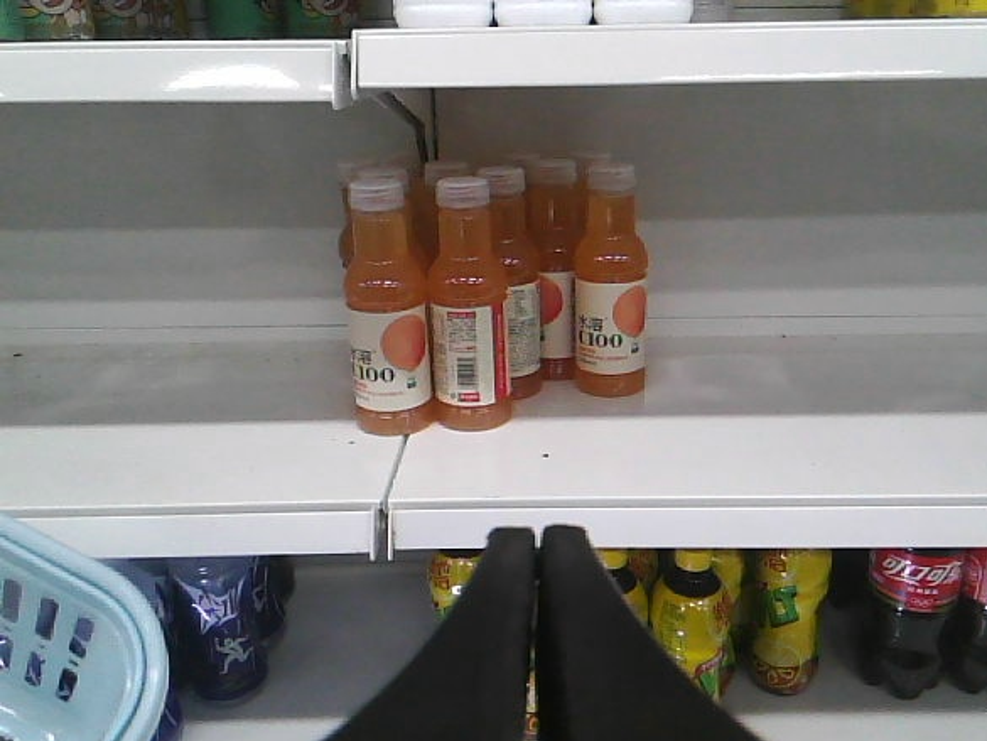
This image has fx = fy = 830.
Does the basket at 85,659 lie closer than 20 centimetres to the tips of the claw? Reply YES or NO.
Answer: NO
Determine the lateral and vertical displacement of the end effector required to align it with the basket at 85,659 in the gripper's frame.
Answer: 18.8 centimetres to the left, 16.6 centimetres down
